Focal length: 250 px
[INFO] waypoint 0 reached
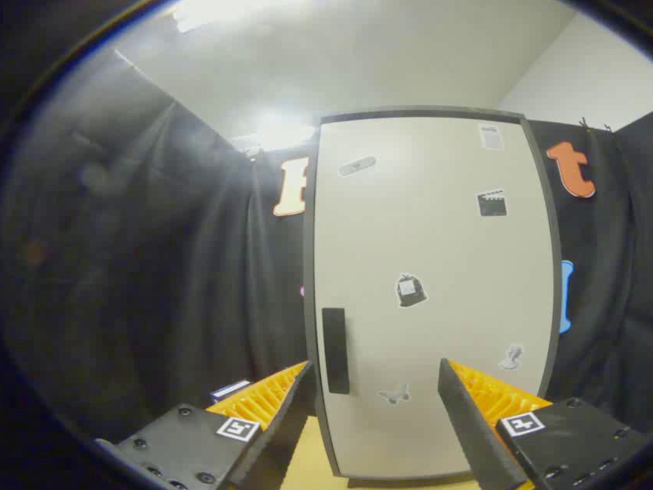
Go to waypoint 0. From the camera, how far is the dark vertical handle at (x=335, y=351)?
28.2 cm.
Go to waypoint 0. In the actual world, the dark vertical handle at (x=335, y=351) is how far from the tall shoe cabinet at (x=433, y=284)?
15.0 cm.
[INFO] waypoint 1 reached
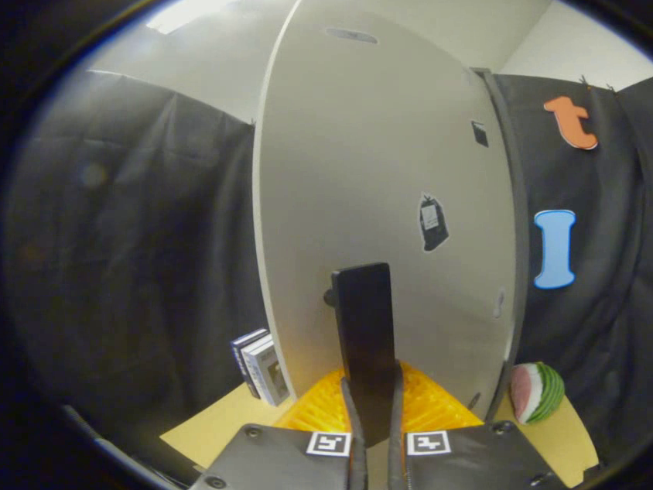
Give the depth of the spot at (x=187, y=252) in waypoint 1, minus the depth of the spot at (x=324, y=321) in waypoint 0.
55.9 cm.
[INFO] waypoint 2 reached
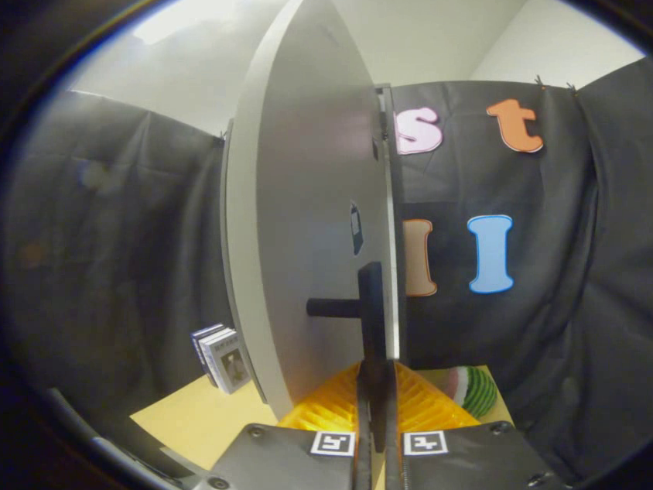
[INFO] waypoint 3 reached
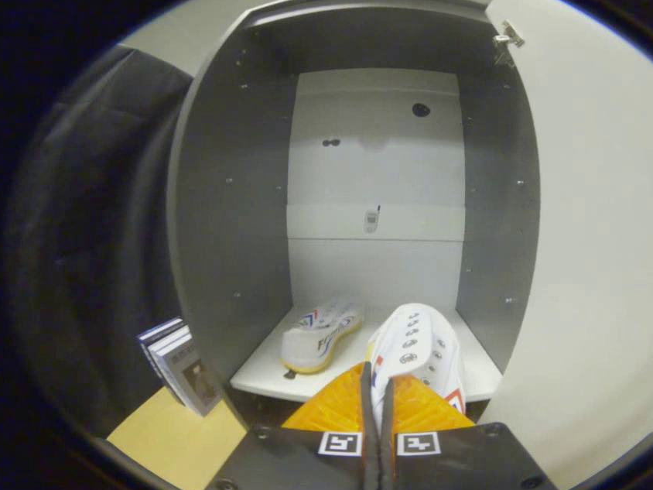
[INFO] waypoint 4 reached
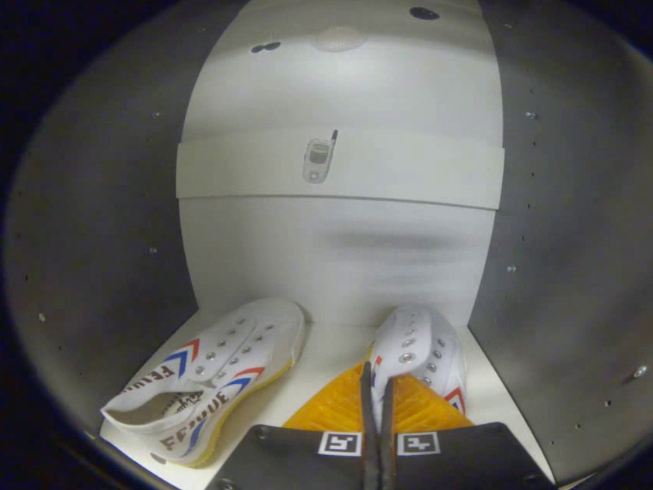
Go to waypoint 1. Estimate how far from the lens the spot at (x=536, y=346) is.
57.0 cm.
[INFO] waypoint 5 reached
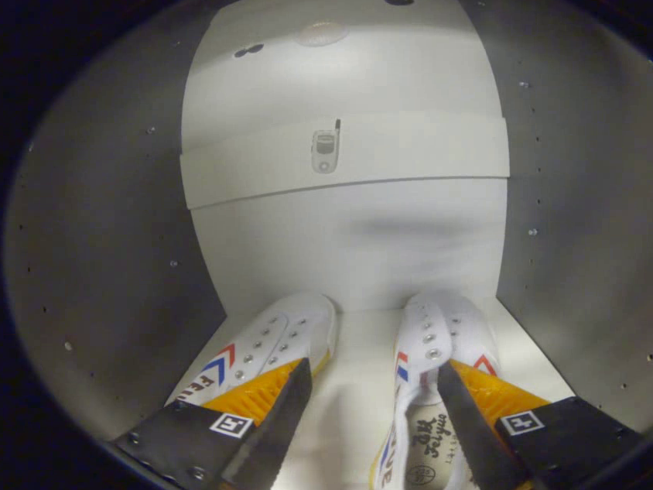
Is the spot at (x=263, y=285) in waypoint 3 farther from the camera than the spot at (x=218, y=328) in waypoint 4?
Yes.
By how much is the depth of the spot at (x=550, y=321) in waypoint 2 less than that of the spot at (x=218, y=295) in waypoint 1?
38.4 cm.
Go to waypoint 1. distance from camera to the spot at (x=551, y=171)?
49.4 cm.
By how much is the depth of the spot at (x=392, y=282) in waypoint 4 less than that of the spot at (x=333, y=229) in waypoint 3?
23.9 cm.
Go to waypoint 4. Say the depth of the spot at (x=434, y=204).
21.7 cm.
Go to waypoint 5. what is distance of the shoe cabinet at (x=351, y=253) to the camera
25.0 cm.
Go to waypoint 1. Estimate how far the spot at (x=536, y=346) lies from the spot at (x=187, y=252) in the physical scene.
130.6 cm.
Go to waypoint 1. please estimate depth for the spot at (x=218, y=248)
95.8 cm.
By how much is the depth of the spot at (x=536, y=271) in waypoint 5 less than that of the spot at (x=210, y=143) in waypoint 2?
97.6 cm.
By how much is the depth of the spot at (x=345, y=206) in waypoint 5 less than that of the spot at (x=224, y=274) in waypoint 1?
73.2 cm.
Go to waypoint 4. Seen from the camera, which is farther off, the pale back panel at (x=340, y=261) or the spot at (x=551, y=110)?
The pale back panel at (x=340, y=261).
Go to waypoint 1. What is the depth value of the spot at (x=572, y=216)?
47.5 cm.
